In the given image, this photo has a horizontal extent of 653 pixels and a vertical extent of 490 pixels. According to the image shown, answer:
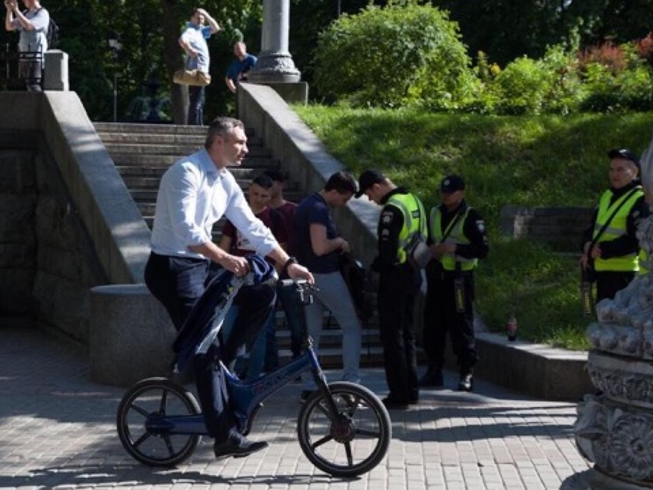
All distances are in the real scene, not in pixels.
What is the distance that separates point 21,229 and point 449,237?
8141 millimetres

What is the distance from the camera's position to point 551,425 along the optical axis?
9447 mm

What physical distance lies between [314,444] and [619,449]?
3.44 m

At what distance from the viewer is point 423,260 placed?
9.85m

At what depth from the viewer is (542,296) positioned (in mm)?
12467

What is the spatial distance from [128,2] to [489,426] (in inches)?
1233

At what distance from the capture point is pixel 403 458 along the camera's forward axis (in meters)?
8.32

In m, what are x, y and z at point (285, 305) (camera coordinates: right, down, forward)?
(-0.31, 0.46, 10.82)

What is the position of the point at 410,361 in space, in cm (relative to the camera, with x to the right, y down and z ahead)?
(58, 81, 995)

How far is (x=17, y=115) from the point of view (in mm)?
17396

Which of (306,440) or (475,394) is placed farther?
(475,394)

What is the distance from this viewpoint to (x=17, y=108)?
1741 centimetres

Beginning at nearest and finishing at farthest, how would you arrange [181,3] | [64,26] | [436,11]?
[436,11]
[181,3]
[64,26]

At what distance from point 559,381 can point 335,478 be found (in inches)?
125

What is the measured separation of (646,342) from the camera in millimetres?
4487

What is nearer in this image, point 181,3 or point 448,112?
point 448,112

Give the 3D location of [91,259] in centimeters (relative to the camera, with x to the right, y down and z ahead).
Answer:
(-235, 14, 1437)

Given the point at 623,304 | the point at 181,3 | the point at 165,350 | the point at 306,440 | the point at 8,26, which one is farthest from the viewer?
the point at 181,3

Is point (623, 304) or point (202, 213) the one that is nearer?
point (623, 304)

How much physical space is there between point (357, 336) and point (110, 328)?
200 centimetres

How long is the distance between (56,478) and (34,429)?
156 cm

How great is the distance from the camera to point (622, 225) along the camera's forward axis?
9.71 meters

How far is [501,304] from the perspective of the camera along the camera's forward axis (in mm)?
12330
